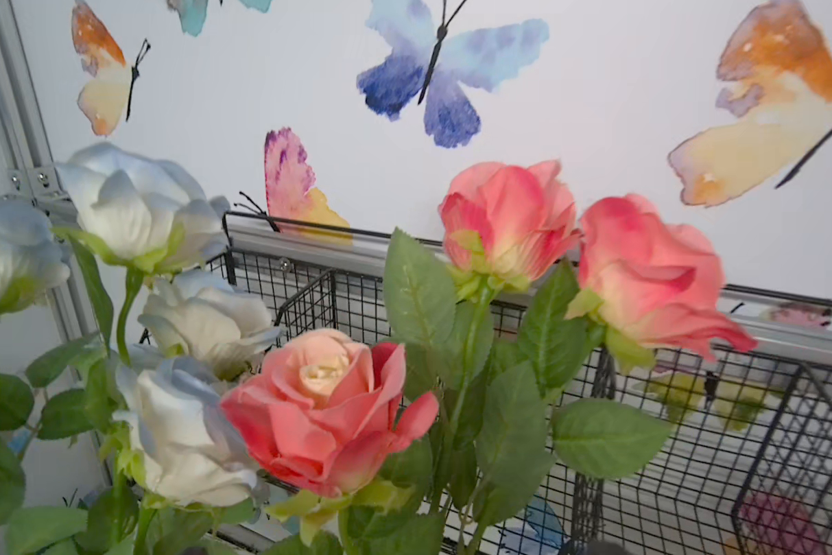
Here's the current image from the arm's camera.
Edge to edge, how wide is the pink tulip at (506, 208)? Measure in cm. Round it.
about 6 cm
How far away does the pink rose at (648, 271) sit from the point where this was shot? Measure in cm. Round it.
about 20 cm
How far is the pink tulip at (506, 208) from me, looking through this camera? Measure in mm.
about 226 mm
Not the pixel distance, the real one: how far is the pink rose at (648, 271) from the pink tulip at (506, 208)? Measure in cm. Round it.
about 7 cm
